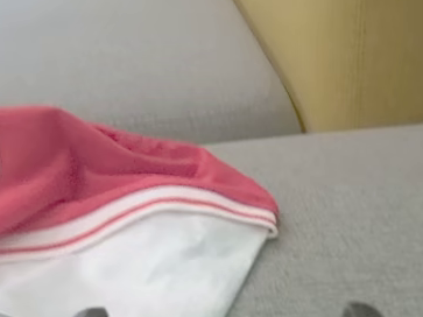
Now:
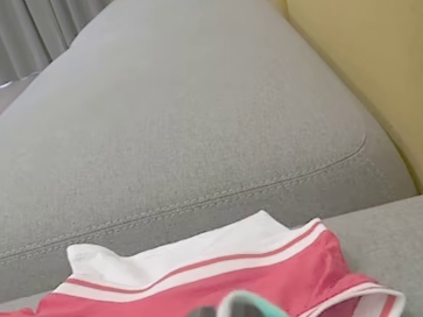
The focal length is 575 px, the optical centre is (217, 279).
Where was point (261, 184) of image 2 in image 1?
[172, 118]
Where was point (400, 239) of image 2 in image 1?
[263, 152]
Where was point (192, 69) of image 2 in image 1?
[129, 14]
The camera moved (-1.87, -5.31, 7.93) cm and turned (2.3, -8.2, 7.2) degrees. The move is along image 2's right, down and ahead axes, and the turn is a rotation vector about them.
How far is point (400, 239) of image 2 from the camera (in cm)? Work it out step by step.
In image 1: (263, 152)
Lens distortion: small
Corrected for the turn = (263, 152) rotated by (-2.3, 8.2, -7.2) degrees = (331, 164)
Parallax in y = 164 - 239 = -75 px
Pixels from centre = 164 - 279 = -115 px
Depth = (focal length × move down - pixels from centre × move ahead) / parallax = (575 × (-5.31) - (-115) × 7.93) / (-75) = (-3053.25 - (-911.95)) / (-75) = -2141.3 / (-75) = 28.6 cm
